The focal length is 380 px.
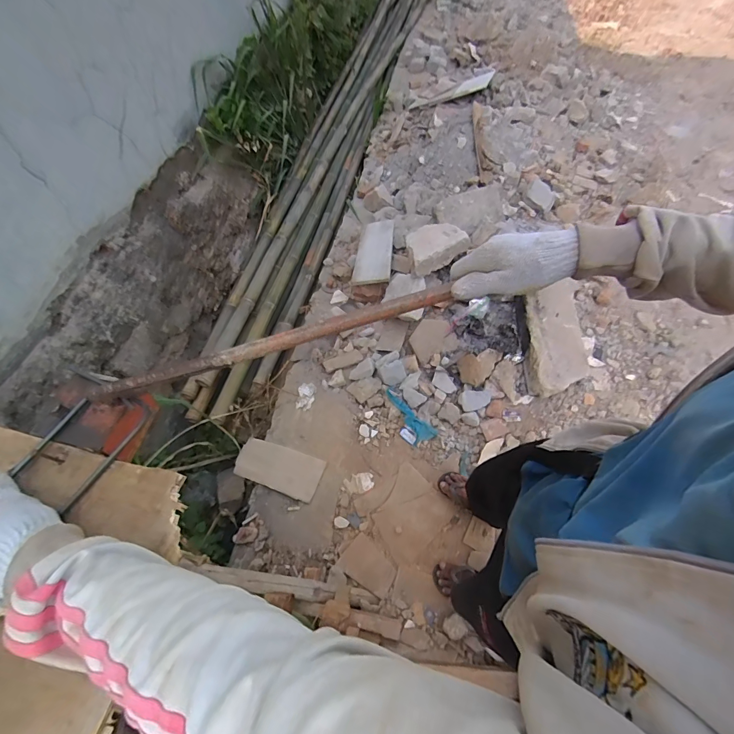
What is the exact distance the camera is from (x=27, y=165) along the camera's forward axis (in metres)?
1.18

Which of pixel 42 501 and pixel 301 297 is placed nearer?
pixel 42 501

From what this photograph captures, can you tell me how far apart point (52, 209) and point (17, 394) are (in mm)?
629

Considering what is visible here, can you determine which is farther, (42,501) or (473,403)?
(473,403)

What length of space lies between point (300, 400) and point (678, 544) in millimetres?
1497

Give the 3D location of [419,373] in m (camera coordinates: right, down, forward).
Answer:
(0.224, 0.026, 1.598)

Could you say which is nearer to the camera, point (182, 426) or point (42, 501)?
point (42, 501)

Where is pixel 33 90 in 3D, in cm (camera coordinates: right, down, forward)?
(-101.9, -84.6, 115.1)

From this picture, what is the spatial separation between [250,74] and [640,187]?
88.39 inches

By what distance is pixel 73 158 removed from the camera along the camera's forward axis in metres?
1.32

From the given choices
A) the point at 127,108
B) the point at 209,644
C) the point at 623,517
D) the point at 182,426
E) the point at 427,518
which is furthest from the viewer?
the point at 182,426

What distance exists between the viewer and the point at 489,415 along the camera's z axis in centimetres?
149.4

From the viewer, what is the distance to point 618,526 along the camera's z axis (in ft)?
0.87

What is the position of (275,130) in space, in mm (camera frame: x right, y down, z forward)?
(-558, -1441, 2297)

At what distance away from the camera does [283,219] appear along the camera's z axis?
2255 millimetres

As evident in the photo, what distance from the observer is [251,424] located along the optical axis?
6.046ft

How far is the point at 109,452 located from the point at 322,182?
96.30 inches

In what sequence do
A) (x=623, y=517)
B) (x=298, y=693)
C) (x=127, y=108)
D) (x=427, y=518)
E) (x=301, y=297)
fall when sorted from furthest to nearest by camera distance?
(x=301, y=297)
(x=127, y=108)
(x=427, y=518)
(x=623, y=517)
(x=298, y=693)

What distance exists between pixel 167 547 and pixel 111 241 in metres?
1.53

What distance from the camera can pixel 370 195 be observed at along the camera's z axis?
2100 millimetres

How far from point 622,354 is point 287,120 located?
7.821 feet

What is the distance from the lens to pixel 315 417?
156.1 centimetres

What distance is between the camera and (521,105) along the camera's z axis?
2306 millimetres
